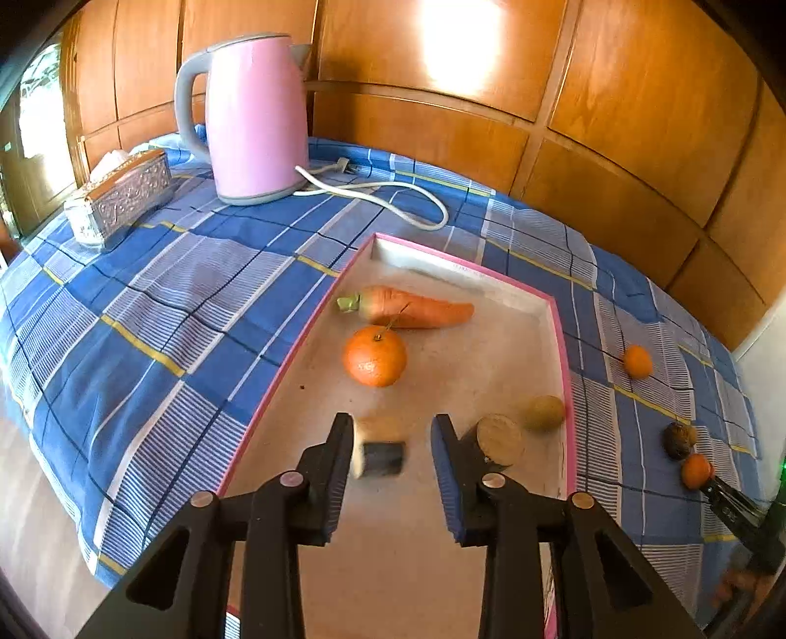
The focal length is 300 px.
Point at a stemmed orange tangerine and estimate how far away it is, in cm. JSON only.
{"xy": [374, 357], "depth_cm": 17.8}
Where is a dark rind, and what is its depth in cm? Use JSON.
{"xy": [379, 450], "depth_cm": 13.9}
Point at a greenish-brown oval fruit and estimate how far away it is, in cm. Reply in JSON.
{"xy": [542, 413], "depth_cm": 18.3}
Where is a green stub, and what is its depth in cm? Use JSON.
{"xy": [349, 304], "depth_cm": 21.0}
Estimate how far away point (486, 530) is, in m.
0.062
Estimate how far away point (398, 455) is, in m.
0.142
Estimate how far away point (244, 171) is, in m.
0.306
